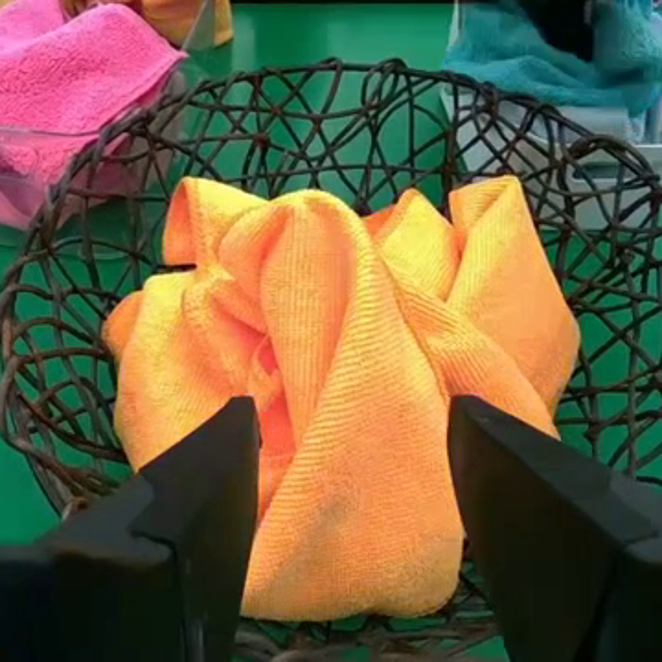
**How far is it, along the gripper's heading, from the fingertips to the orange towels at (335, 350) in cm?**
7.9 centimeters

